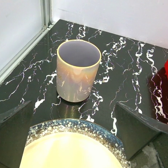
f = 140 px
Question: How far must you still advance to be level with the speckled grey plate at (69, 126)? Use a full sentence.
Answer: Moving straight along its axis, the tool tip reaches the level of the speckled grey plate at (69, 126) after 1.6 in.

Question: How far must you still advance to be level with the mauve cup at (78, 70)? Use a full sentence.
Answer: Moving straight along its axis, the tool tip reaches the level of the mauve cup at (78, 70) after 4.1 in.

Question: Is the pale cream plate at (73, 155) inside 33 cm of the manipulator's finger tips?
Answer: Yes.

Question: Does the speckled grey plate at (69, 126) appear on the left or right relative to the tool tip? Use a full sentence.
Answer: To line up with the speckled grey plate at (69, 126), the gripper must shift left.

